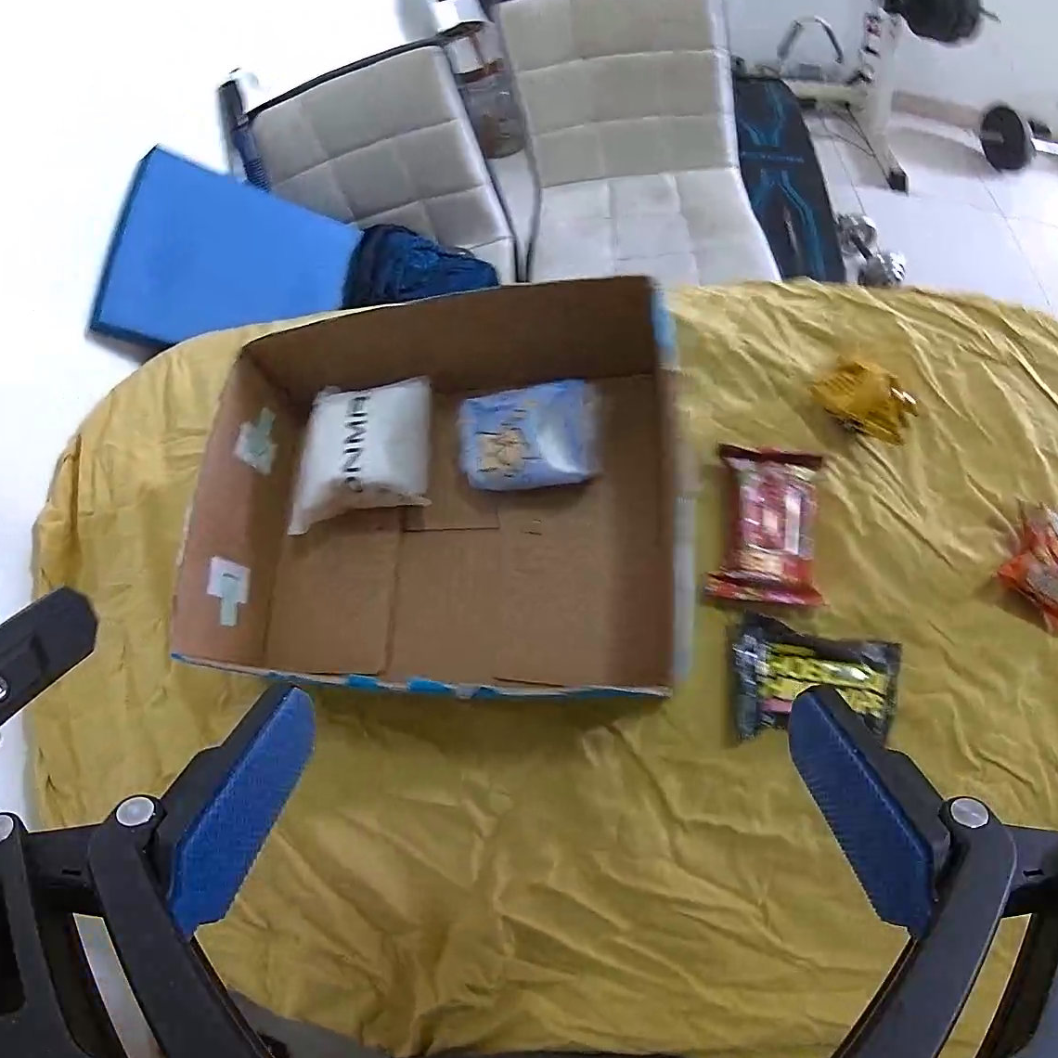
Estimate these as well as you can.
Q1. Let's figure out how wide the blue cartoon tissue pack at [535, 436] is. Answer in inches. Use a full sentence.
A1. The estimated width of the blue cartoon tissue pack at [535, 436] is 3 in.

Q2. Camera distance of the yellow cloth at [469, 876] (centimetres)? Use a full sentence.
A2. Along the camera's viewing axis, the yellow cloth at [469, 876] is 34 cm out.

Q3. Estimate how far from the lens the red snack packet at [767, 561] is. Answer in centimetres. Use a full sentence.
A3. The red snack packet at [767, 561] appears at a camera distance of 36 cm.

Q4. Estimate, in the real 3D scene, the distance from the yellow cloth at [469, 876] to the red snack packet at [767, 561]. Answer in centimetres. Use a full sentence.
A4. In the real scene, the yellow cloth at [469, 876] and the red snack packet at [767, 561] are separated by 30 cm, point to point.

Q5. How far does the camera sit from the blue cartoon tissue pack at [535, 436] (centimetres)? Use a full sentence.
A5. Looking through the camera, the blue cartoon tissue pack at [535, 436] is about 39 cm away.

